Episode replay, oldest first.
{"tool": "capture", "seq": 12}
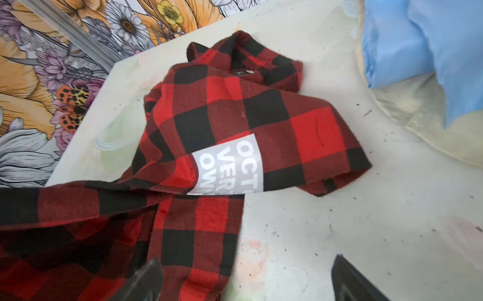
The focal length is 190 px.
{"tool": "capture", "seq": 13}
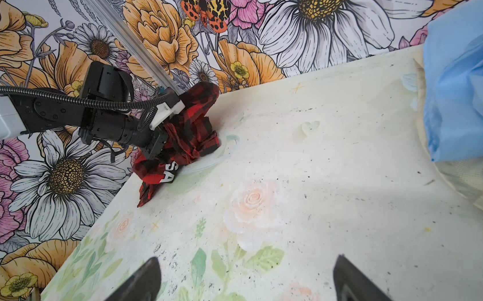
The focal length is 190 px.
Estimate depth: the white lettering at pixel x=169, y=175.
about 476 millimetres

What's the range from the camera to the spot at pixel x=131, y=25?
about 672 millimetres

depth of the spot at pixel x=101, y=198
about 658 millimetres

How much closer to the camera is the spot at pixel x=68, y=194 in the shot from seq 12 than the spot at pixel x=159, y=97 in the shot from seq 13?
229 millimetres

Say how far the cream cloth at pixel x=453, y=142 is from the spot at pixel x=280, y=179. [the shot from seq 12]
about 145 millimetres

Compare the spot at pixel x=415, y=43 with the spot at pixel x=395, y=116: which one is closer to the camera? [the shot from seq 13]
the spot at pixel x=395, y=116

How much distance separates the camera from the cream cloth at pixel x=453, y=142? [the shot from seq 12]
about 154 millimetres

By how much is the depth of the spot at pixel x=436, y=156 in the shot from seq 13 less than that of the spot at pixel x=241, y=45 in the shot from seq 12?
144 millimetres

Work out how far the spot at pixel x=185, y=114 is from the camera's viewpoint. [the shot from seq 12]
about 191 millimetres

